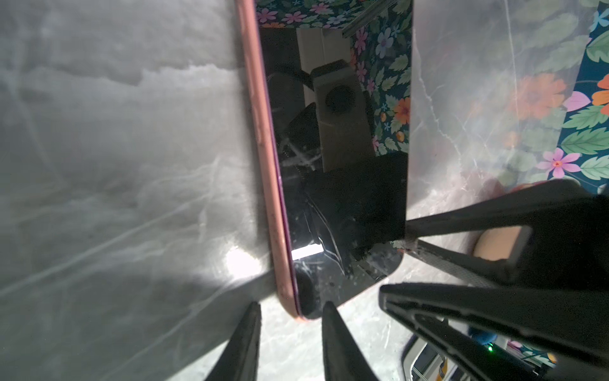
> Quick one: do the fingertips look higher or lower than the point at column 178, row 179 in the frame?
Lower
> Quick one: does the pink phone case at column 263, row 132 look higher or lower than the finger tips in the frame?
Higher
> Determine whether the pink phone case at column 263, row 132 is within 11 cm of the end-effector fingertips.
Yep
